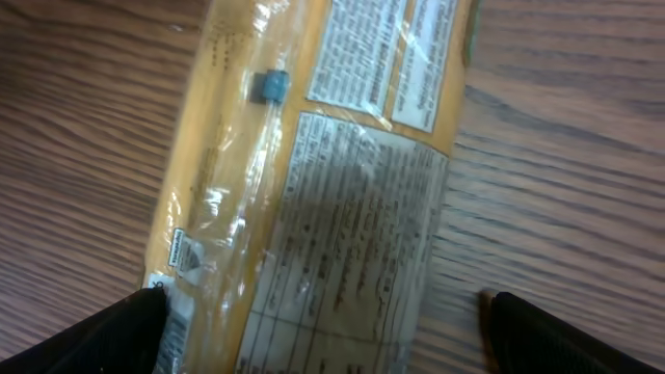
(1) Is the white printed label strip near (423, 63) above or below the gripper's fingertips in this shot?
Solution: above
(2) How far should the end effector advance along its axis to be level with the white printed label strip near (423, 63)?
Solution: 0.018 m
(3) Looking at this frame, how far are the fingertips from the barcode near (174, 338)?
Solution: 0.040 m
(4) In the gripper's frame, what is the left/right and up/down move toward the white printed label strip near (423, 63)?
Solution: 0.024 m to the right; 0.064 m up
